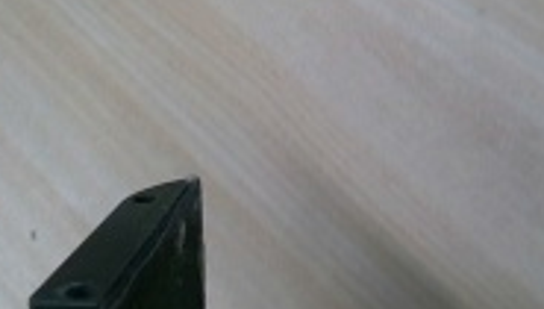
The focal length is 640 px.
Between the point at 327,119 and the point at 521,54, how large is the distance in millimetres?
47

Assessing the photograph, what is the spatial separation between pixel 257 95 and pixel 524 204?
6.6 cm

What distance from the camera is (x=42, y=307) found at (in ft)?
0.212

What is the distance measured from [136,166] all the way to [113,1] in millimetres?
44

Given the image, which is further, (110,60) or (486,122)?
(110,60)

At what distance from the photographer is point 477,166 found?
0.453 feet

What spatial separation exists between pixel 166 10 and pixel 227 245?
0.202 feet

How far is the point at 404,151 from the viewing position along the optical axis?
142 millimetres

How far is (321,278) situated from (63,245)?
0.061 m

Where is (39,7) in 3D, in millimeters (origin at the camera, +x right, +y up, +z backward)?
(-58, 37, -171)

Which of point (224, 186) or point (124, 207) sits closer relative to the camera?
point (124, 207)

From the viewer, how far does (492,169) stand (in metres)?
0.137

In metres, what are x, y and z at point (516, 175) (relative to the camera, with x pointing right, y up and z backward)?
(0.054, -0.005, -0.136)

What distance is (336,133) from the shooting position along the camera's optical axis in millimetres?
147

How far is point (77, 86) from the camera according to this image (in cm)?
16.3

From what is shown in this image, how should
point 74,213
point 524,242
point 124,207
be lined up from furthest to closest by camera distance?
point 74,213, point 524,242, point 124,207

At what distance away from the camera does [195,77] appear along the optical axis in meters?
0.158

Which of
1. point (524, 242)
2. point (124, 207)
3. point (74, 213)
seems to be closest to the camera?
point (124, 207)

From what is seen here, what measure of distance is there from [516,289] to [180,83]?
0.091m

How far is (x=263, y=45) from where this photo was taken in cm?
15.6

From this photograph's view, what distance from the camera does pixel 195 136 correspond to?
154 millimetres

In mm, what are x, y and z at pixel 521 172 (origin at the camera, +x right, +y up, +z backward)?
(55, -4, -136)
